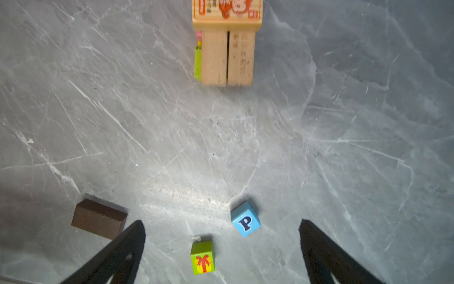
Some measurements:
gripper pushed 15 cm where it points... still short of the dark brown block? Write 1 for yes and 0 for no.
0
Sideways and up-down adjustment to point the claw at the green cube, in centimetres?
Left: 2.4 cm, then down: 13.7 cm
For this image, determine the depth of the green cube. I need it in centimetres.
21.0 cm
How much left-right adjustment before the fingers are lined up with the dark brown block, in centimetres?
Left: 15.9 cm
